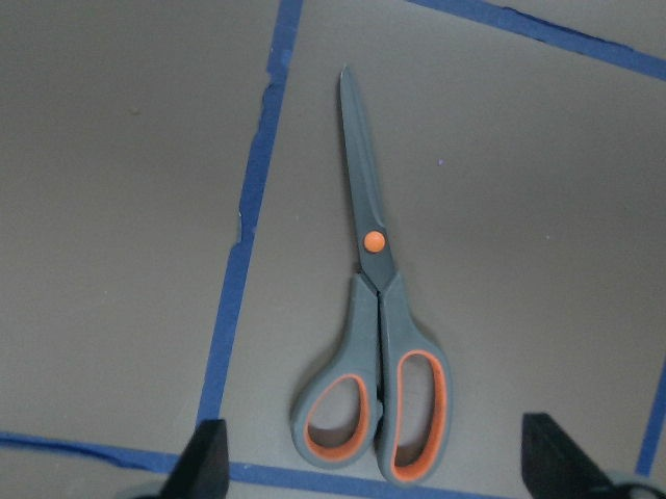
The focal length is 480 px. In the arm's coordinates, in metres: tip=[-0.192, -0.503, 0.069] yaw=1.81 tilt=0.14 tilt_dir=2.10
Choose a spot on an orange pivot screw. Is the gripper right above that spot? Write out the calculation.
Orange pivot screw: at (373, 241)
Spot straight below the gripper: (342, 362)
Gap right in the image ≈ 0.015 m
Gap up in the image ≈ 0.058 m
Image right, in the arm's axes = (cos(yaw), sin(yaw)) = (cos(1.81), sin(1.81)) = (-0.237, 0.972)
Image up, in the arm's axes = (-sin(yaw), cos(yaw)) = (-0.972, -0.237)
Move = gap right × image right + gap up × image up = 0.015 × (-0.237, 0.972) + 0.058 × (-0.972, -0.237) = (-0.060, 0.001) m
Target = tip + move = (-0.192, -0.503) + (-0.060, 0.001) = (-0.252, -0.502) m
Length of the move = √((-0.060)² + 0.001²) = 0.060 m
Lined up (within 0.02 m)? 0.060 ≥ 0.02, so no
